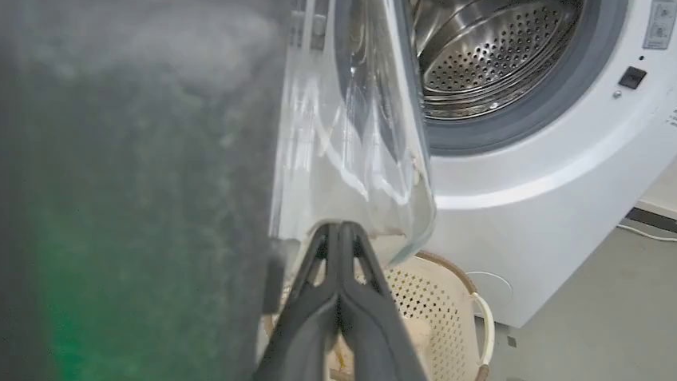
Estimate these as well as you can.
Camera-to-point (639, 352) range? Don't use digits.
seventy-three centimetres
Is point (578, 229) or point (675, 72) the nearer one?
point (675, 72)
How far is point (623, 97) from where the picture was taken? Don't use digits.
forty-four centimetres
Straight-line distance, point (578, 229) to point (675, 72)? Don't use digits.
twenty-three centimetres
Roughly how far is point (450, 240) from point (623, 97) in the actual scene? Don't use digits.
twenty-nine centimetres
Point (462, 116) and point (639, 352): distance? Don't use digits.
sixty-four centimetres
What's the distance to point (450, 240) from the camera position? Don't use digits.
sixty centimetres
